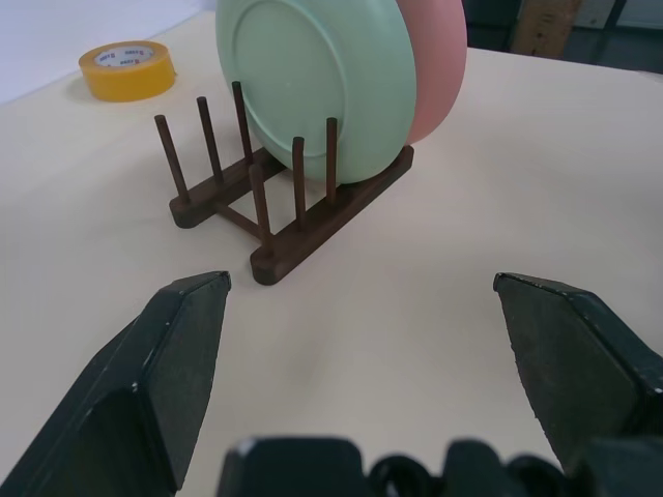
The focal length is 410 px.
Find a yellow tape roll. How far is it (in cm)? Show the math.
Pixel: (130, 70)
Opposite edges: (85, 79), (172, 63)
Size in pixels = sqrt((172 - 85)**2 + (79 - 63)**2) = 88 px
Physical size ~ 9.9 cm
Distance = focal length * physical size / size in pixels = 410 * 9.9 / 88 = 46.1 cm
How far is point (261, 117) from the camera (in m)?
0.325
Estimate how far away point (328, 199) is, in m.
0.310
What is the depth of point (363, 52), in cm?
24.1
